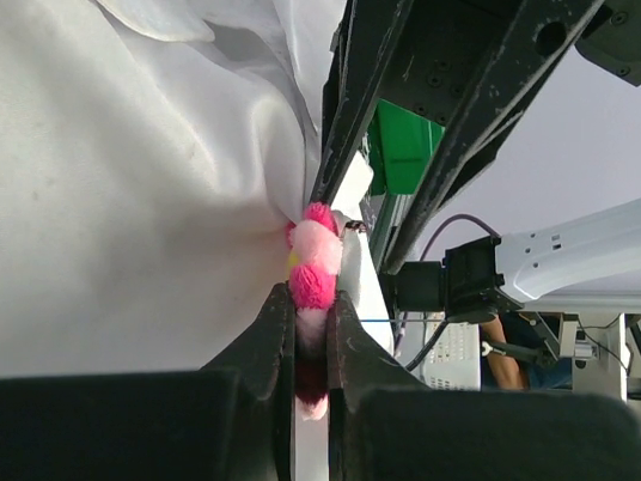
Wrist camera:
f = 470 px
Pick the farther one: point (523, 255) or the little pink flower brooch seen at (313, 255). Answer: Point (523, 255)
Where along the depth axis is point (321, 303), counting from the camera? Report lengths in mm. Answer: 133 millimeters
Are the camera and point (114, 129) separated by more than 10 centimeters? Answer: Yes
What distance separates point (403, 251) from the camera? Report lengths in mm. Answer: 152 millimeters
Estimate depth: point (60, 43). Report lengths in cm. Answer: 12.0 centimeters
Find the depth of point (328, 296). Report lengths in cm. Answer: 13.6 centimeters
